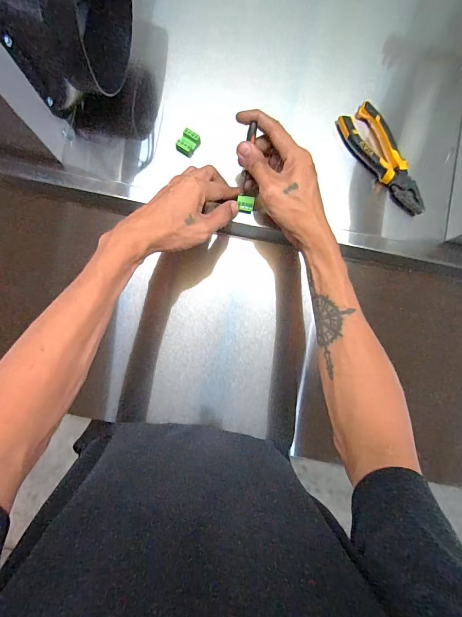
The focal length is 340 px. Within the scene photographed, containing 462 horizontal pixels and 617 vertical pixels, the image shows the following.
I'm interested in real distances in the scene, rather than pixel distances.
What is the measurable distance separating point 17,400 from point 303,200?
0.330m

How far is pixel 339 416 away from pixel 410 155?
48.7 cm

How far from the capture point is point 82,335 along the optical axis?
12.54 inches

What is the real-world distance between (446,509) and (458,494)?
0.077 meters

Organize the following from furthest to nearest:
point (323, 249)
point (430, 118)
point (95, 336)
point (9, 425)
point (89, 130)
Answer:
point (430, 118), point (89, 130), point (323, 249), point (95, 336), point (9, 425)

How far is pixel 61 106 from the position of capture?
1.339 ft

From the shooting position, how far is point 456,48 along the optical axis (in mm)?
515

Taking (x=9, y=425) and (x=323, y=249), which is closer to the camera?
(x=9, y=425)

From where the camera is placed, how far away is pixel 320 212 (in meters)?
0.380

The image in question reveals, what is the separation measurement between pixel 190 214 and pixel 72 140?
0.228 m

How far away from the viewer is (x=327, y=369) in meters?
0.372

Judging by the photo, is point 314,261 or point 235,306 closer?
point 314,261

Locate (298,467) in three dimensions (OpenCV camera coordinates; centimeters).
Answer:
(13.3, 31.4, 66.9)

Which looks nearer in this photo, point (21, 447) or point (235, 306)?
point (21, 447)

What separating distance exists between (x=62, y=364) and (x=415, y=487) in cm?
33.1

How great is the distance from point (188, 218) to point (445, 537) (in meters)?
0.357

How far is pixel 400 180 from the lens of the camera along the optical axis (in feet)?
1.462

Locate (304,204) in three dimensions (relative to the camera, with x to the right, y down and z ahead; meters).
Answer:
(0.079, -0.112, 0.364)

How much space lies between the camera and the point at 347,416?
1.147 feet

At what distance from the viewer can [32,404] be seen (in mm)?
287

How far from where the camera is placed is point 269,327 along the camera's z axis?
0.507 meters

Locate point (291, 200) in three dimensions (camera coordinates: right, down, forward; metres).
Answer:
(0.065, -0.117, 0.366)

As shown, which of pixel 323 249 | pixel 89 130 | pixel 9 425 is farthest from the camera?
pixel 89 130
